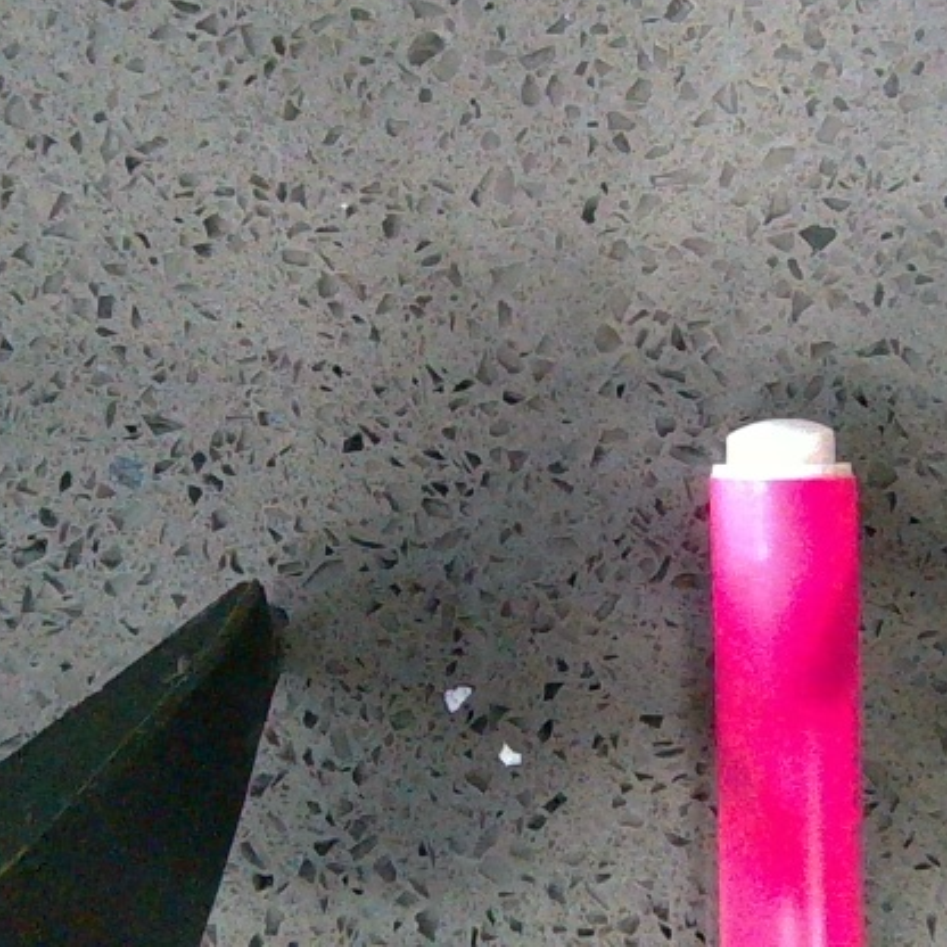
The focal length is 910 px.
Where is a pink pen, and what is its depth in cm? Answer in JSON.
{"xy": [784, 501], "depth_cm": 9.2}
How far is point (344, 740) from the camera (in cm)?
10.4
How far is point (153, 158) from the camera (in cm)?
10.9
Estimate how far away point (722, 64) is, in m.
0.107
